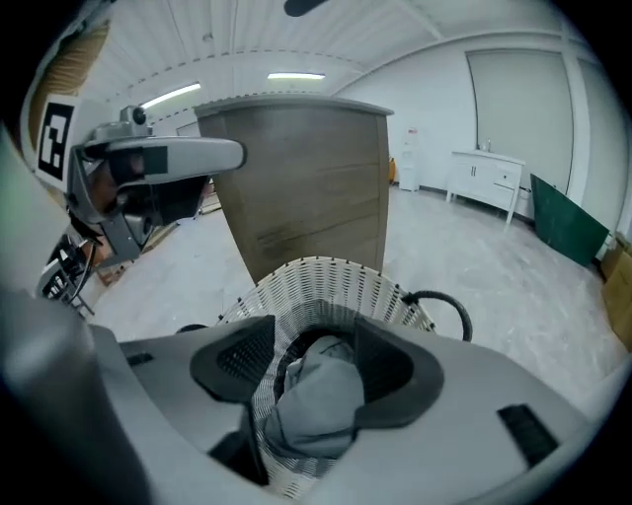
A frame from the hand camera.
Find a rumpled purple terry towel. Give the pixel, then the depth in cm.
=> Can't see any rumpled purple terry towel.
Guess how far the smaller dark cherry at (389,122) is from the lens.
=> Smaller dark cherry not found.
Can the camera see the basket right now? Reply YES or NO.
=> YES.
